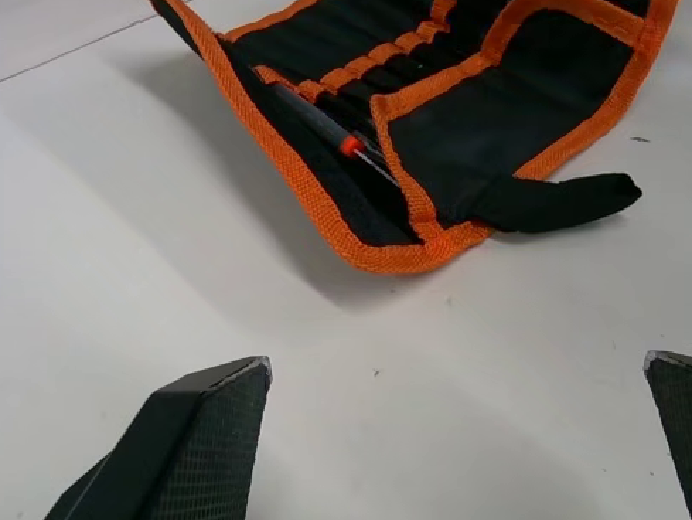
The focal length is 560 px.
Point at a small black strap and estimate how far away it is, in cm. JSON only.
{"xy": [529, 206], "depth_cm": 18.6}
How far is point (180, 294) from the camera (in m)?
0.173
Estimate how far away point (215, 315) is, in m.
0.169
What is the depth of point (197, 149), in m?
0.212
